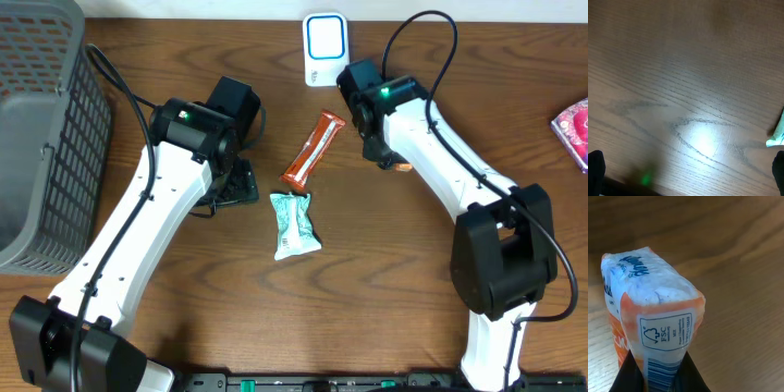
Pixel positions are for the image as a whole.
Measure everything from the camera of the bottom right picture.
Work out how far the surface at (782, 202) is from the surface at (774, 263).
approx. 6.7 centimetres
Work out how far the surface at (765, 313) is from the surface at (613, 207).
approx. 19.5 centimetres
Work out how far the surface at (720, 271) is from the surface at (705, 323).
approx. 5.3 centimetres
